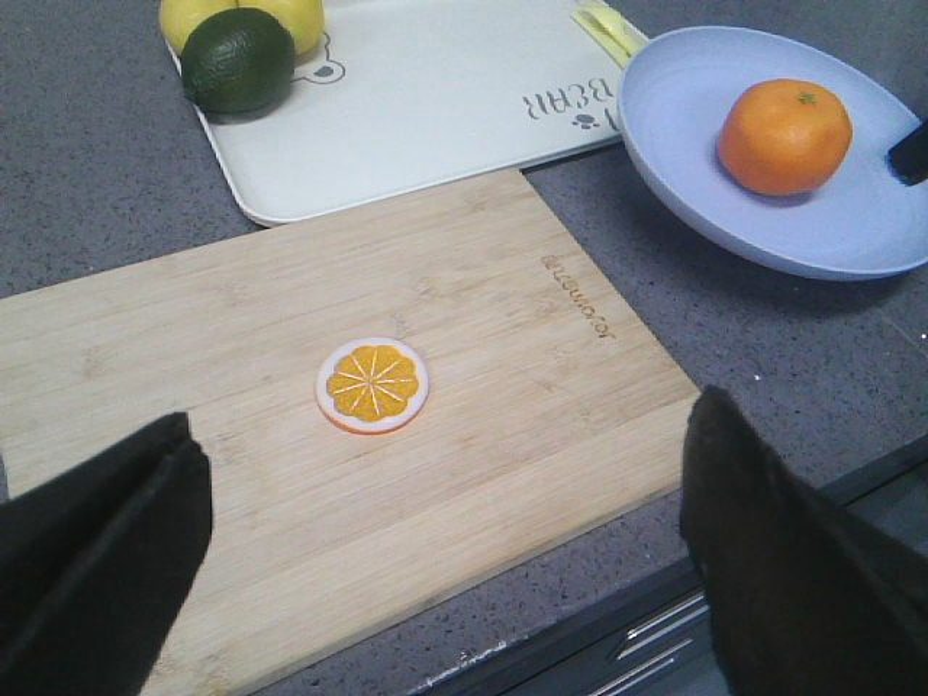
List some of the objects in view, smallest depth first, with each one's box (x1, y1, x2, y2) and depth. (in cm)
1. orange slice: [316, 336, 429, 434]; 36.2 cm
2. wooden cutting board: [0, 171, 696, 696]; 36.3 cm
3. orange fruit: [716, 78, 853, 196]; 43.4 cm
4. green avocado: [180, 7, 296, 115]; 48.1 cm
5. light blue plate: [618, 26, 928, 280]; 48.9 cm
6. white tray: [200, 0, 619, 226]; 55.3 cm
7. yellow-green plastic object: [571, 1, 647, 67]; 61.9 cm

